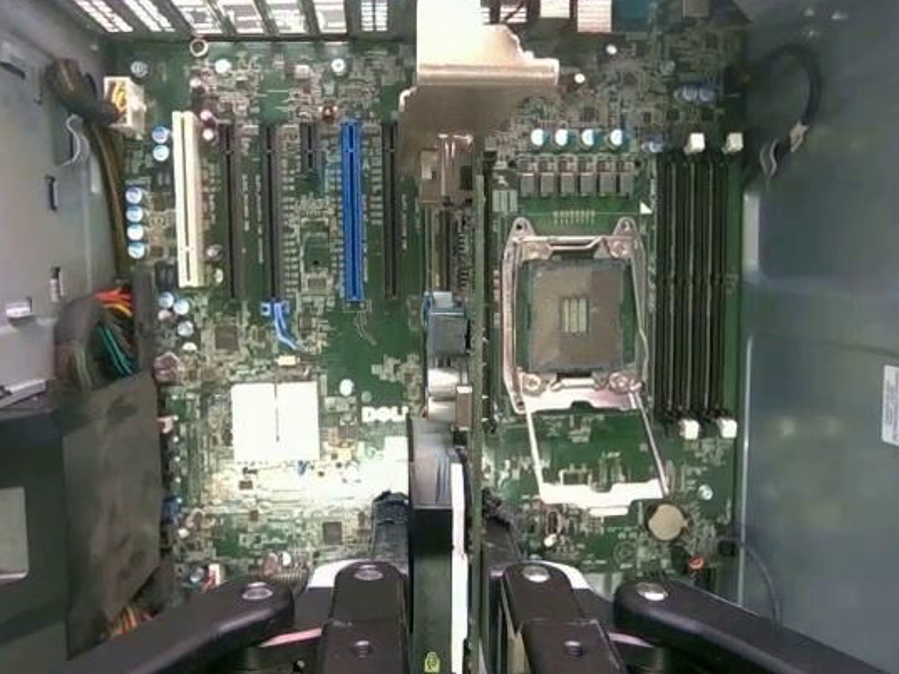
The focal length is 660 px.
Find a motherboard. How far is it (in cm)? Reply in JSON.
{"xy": [283, 229], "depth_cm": 33.9}
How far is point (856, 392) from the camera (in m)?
0.27
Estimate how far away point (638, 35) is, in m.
0.34
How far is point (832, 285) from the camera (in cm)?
28.4
